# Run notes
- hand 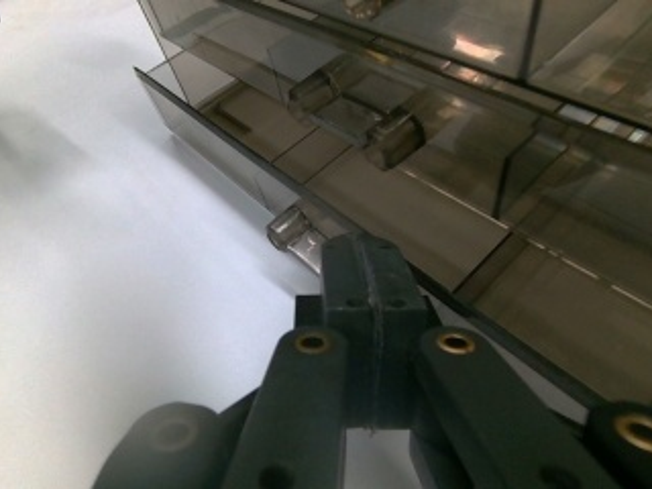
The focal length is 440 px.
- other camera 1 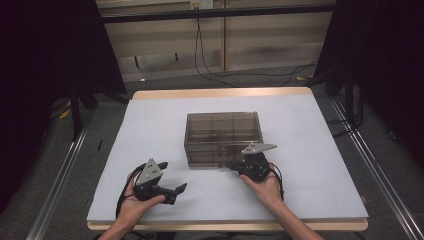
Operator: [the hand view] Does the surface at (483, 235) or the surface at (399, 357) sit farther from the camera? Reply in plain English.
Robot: The surface at (483, 235).
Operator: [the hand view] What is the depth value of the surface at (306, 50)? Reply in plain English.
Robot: The camera is 4.2 inches from the surface at (306, 50).
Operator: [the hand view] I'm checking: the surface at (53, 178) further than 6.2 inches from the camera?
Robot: Yes.
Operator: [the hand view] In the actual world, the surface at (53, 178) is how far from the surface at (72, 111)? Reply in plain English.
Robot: Roughly 2.0 inches in a straight line.
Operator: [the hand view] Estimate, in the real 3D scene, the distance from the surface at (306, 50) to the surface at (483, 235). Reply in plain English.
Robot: It comes to 3.0 inches.
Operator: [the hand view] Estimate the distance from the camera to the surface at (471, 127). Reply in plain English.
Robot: Maybe 3.3 inches.
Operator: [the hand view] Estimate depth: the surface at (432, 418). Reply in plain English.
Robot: I'd say 2.6 inches.
